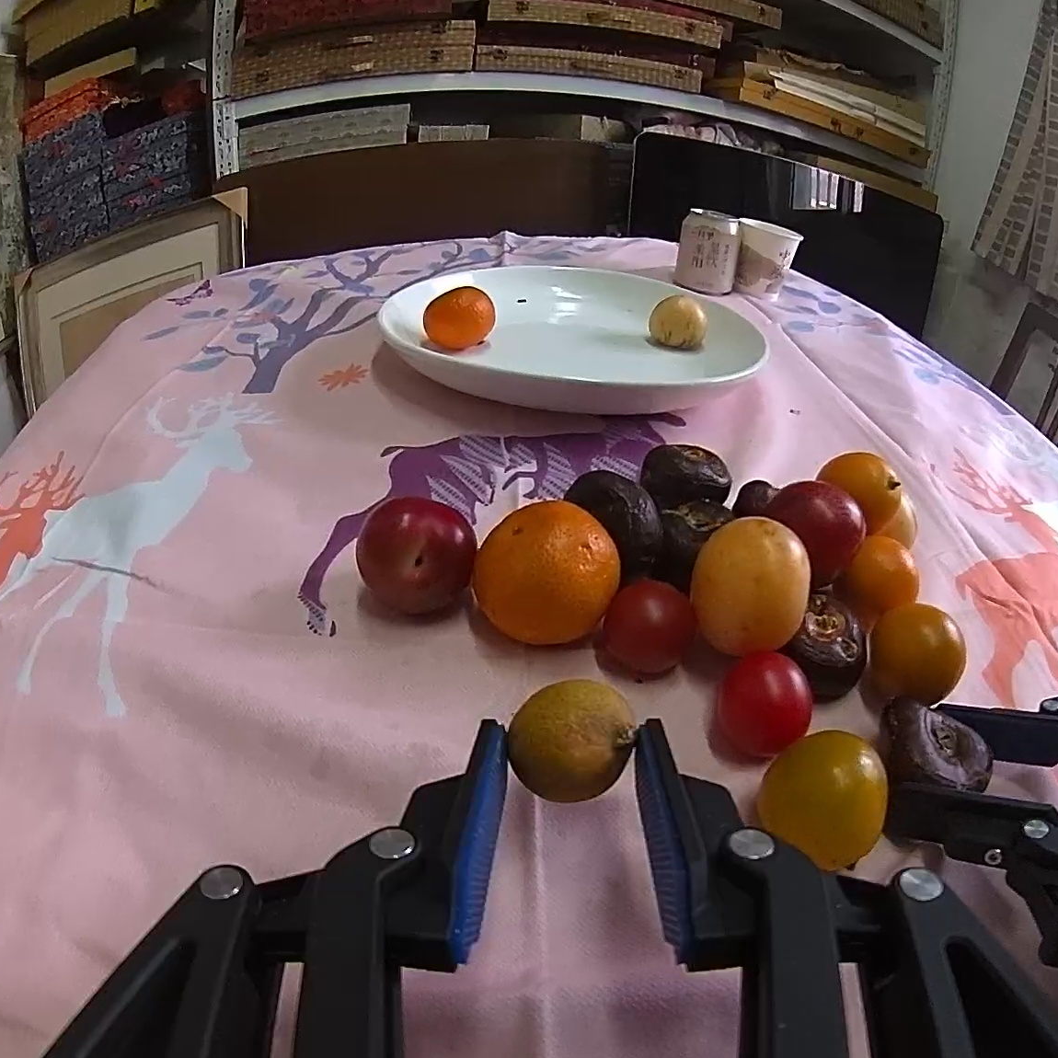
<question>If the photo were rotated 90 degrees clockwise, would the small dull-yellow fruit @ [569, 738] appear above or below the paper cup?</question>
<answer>above</answer>
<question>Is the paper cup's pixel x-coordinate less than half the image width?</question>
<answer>no</answer>
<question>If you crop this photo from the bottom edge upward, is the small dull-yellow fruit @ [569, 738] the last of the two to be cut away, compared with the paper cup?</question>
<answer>no</answer>
